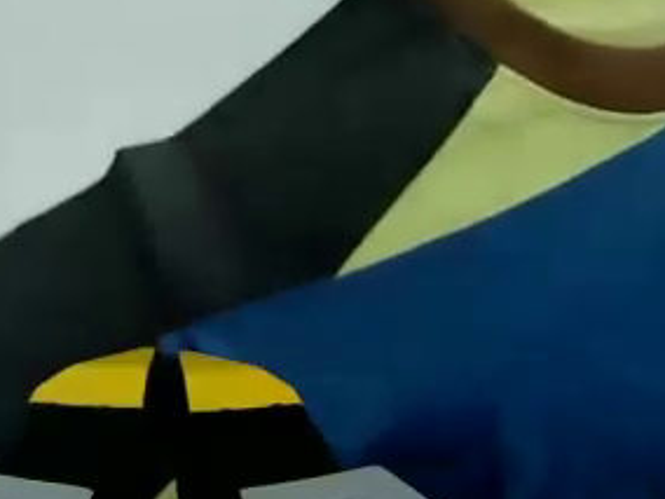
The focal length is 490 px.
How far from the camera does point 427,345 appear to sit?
0.13m

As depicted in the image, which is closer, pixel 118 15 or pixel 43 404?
pixel 43 404

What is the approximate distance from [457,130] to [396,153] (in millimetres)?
20

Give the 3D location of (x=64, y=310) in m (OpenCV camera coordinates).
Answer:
(-0.105, 0.029, 0.180)

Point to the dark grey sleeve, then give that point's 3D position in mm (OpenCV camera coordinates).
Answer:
(151, 254), at (-62, 3, 164)

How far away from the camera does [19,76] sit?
0.692 ft

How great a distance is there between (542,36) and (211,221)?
121 millimetres

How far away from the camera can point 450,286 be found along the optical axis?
13.3 cm

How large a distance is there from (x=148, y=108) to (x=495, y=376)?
0.513 ft

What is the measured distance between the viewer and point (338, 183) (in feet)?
0.49

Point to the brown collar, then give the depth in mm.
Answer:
(584,31), 127 mm

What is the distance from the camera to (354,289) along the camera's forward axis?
0.14 metres

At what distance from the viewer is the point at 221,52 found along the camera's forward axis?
0.17 m

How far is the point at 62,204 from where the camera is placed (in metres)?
0.19

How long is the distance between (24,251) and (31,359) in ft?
0.17

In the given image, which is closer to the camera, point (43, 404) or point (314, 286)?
point (43, 404)

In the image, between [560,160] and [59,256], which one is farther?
[59,256]

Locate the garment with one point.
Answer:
(525, 160)

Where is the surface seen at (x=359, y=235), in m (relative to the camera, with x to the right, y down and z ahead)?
(0.008, -0.004, 0.147)

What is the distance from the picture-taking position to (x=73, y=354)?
0.579 ft
